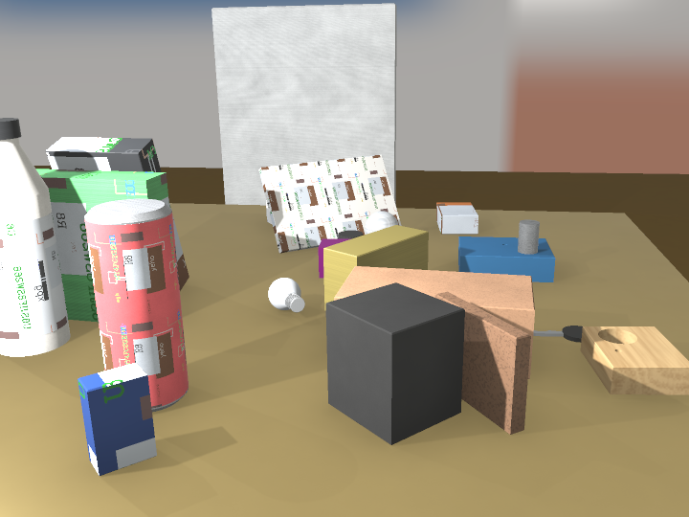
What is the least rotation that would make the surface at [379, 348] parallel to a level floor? 90 degrees.
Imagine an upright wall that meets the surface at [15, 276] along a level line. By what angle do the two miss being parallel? 0 degrees.
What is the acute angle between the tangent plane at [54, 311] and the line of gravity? 0 degrees.
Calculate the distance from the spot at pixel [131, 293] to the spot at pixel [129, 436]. 8.6 centimetres.
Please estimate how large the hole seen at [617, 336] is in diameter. 2.7 centimetres.
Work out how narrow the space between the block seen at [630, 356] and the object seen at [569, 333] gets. 1.5 centimetres.
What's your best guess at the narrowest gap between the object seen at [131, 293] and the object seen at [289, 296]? 12.8 centimetres.
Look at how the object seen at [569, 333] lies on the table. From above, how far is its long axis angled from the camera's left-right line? 12 degrees.
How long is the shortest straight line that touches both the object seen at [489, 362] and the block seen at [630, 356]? 8.1 centimetres.
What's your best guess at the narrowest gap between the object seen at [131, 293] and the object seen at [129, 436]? 3.2 centimetres.
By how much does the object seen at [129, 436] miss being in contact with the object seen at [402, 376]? 11.5 centimetres.
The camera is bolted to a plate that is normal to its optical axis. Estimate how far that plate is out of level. 72 degrees.
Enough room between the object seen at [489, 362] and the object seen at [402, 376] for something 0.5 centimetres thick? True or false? True.
